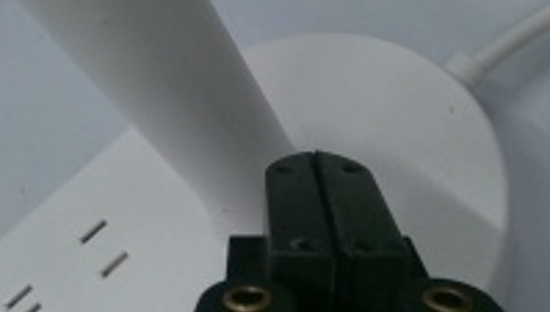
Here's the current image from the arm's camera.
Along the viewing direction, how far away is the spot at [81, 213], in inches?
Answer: 6.1 inches
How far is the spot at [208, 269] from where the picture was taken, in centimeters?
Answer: 13.3 centimeters
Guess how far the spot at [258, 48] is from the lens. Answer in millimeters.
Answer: 166 millimeters
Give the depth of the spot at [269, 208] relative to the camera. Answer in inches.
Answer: 3.3 inches
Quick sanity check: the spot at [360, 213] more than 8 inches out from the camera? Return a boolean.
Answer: False
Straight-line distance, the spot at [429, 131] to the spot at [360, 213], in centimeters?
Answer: 5.9 centimeters
